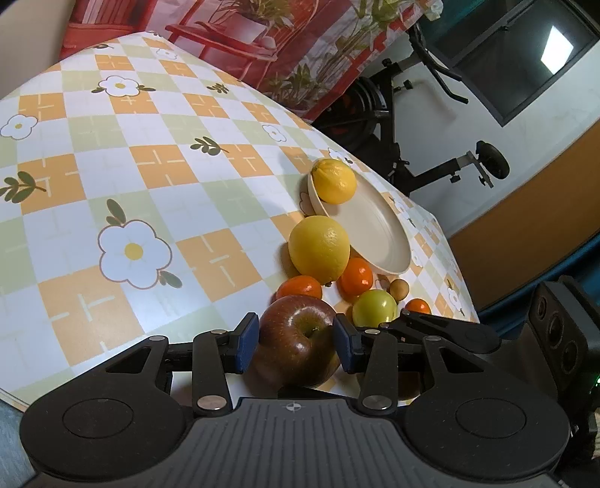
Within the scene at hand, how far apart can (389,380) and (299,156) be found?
382mm

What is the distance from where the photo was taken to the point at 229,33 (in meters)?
0.650

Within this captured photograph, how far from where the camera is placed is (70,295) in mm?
130

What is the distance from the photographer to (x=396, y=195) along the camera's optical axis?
1.993 ft

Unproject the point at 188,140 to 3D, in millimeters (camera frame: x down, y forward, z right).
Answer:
(-122, 271, -114)

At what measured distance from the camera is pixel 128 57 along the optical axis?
28.4 cm

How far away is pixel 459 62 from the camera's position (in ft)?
3.953

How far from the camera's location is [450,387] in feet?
0.199

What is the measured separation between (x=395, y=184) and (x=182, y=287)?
1347 mm

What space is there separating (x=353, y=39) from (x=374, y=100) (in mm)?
382

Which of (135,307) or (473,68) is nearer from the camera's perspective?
(135,307)

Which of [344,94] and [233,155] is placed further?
[344,94]

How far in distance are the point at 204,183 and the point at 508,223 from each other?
101.3cm

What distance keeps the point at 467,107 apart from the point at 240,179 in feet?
5.100

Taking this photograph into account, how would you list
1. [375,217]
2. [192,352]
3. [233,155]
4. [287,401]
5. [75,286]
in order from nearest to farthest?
[287,401] → [192,352] → [75,286] → [233,155] → [375,217]

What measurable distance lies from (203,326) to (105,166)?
15.6cm

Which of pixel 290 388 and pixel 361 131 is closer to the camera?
pixel 290 388

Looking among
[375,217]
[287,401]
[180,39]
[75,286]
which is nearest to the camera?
[287,401]

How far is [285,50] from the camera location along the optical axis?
2.739ft

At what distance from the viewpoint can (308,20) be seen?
73.3 cm

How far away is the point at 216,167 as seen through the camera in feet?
0.911

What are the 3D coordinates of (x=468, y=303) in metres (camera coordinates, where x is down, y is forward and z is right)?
(0.115, 0.549, 0.401)

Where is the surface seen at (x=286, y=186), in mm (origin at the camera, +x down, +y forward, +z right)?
(-82, 338, -9)
